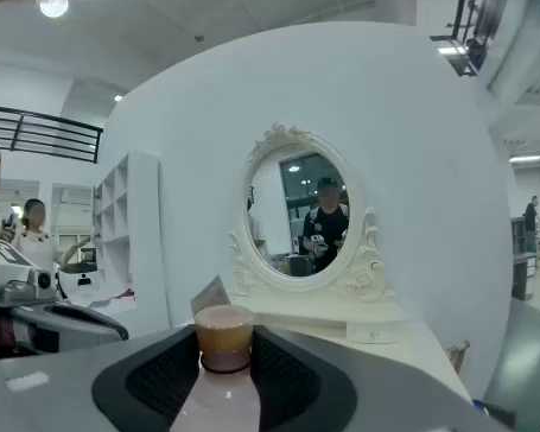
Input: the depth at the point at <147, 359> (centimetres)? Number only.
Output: 5
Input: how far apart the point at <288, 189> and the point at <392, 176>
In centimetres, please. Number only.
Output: 40
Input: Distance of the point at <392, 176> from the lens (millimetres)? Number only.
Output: 602
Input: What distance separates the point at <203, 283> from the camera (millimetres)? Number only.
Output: 950
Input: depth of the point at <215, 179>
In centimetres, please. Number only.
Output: 97
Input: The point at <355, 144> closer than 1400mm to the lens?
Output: Yes
